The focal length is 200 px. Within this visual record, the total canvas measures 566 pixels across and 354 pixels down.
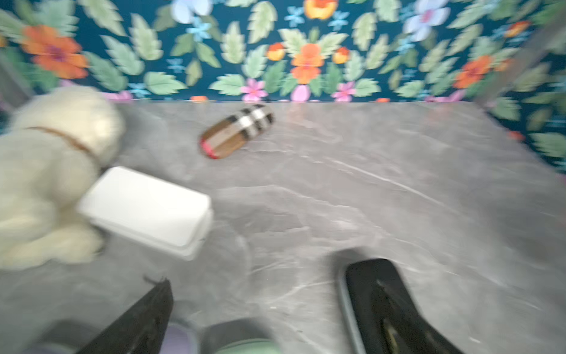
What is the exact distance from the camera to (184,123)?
40.6cm

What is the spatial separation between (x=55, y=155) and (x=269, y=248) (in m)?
0.273

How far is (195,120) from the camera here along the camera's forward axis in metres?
0.416

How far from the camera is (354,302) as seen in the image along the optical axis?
23.3 centimetres

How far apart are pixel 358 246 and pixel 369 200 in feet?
0.296

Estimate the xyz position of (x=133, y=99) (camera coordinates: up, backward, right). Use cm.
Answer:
(16.0, -43.1, -33.0)

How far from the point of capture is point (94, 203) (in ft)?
0.751

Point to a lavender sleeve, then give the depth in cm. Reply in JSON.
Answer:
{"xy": [179, 343], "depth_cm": 17.6}

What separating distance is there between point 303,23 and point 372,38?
16.7 centimetres

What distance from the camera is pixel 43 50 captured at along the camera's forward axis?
1.175 ft

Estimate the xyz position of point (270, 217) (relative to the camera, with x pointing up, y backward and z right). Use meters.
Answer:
(-0.059, -0.312, -0.020)

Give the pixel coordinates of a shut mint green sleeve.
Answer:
(244,349)

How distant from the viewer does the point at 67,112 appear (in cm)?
24.6

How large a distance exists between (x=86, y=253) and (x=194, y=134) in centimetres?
23.5

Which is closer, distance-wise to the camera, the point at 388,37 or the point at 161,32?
the point at 161,32

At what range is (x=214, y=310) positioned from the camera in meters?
0.231

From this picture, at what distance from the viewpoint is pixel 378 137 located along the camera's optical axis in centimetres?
47.6

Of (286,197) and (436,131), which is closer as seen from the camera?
(286,197)

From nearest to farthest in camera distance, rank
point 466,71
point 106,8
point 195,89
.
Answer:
point 106,8
point 195,89
point 466,71
